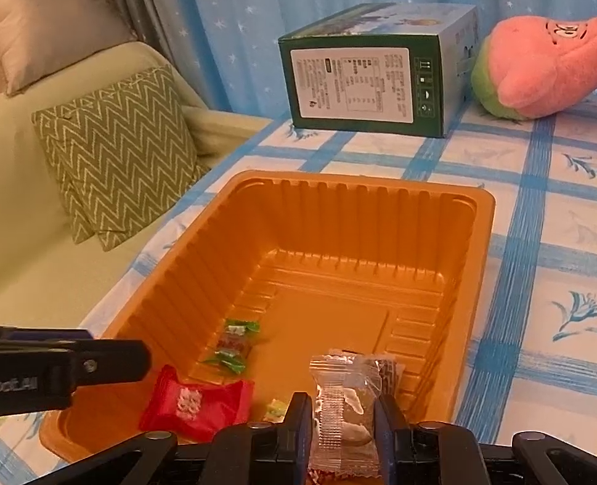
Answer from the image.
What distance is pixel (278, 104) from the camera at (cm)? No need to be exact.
Its depth is about 129 cm.
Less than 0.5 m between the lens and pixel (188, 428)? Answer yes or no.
Yes
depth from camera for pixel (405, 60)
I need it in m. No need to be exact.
Its depth is about 0.48 m.
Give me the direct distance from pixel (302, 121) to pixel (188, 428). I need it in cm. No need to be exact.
Close to 44 cm.
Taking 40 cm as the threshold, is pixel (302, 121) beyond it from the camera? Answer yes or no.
Yes
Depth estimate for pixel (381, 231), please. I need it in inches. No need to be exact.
About 14 in.
